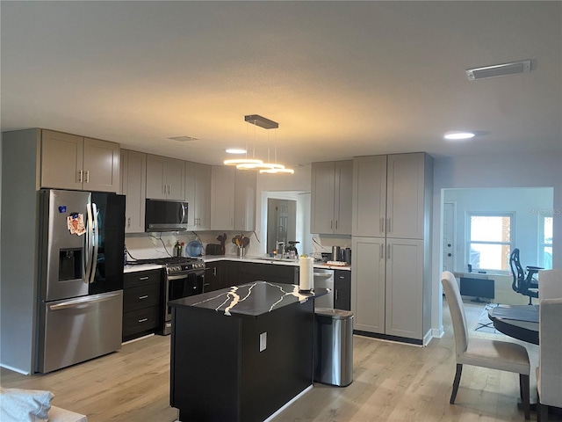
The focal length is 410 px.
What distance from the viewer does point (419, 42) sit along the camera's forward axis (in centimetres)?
187

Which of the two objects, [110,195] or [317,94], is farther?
[110,195]

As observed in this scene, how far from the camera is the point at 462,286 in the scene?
791 cm

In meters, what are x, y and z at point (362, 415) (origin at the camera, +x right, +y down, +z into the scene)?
(0.63, 1.60, 3.24)

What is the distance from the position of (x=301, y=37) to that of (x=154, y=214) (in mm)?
4221

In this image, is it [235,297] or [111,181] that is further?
[111,181]

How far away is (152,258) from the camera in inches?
235

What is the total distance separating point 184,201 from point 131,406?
3.24 meters

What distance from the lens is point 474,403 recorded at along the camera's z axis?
11.5ft

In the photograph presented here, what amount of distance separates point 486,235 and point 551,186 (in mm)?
3448

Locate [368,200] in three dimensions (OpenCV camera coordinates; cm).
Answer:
(113, -13, 534)

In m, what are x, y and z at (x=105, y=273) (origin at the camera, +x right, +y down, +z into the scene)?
(-1.87, 0.67, 4.42)

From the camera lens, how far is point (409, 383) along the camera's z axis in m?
3.88

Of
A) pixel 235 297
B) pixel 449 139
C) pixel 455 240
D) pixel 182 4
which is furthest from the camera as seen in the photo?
pixel 455 240

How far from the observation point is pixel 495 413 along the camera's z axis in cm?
331

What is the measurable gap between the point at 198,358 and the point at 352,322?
5.05 ft

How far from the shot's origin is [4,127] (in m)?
3.86

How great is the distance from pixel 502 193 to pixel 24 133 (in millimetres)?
7739

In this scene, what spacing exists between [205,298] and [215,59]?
1.88 metres

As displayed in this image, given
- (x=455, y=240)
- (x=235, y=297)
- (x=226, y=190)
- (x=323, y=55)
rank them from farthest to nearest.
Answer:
(x=455, y=240) > (x=226, y=190) > (x=235, y=297) > (x=323, y=55)

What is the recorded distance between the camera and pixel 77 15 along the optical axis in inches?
66.2

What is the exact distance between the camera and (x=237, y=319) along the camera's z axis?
285 cm

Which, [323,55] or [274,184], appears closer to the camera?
[323,55]
